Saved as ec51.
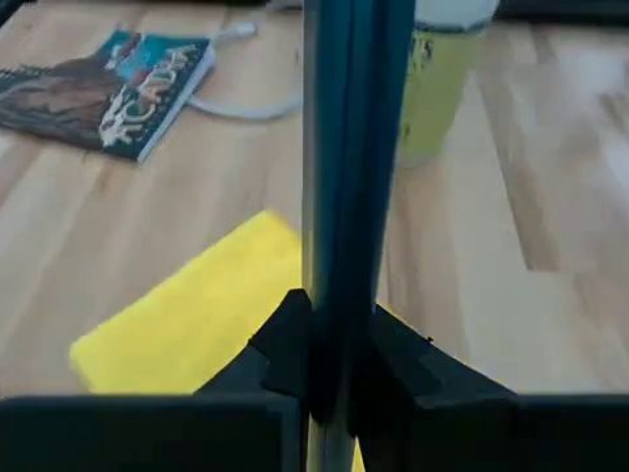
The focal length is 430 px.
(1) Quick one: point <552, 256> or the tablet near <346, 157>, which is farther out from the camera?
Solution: point <552, 256>
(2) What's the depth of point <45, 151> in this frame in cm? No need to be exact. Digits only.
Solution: 33
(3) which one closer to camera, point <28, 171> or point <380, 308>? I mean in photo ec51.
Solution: point <380, 308>
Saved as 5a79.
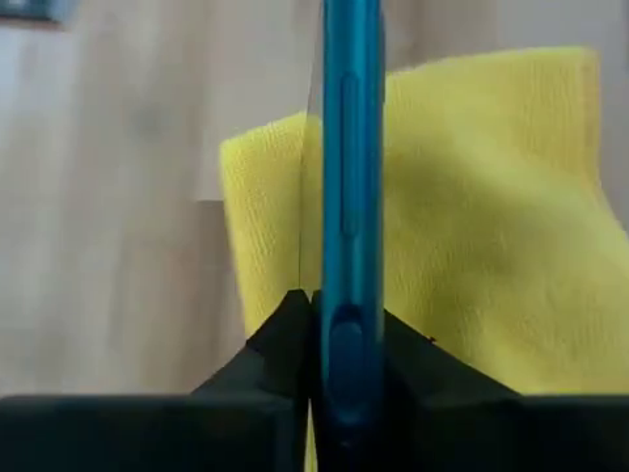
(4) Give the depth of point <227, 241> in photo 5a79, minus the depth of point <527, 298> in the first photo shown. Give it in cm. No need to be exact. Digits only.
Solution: -9
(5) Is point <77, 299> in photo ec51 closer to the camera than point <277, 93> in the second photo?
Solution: no
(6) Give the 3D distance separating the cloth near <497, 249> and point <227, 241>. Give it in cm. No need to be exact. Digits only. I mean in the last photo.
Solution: 11
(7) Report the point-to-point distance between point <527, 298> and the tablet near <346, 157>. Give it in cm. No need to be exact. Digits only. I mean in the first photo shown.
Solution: 25
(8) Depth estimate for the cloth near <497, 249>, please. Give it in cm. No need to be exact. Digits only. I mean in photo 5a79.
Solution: 15
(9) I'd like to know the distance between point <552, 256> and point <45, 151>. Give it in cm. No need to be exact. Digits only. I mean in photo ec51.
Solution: 39
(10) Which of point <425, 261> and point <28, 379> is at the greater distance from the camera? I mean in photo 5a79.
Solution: point <28, 379>
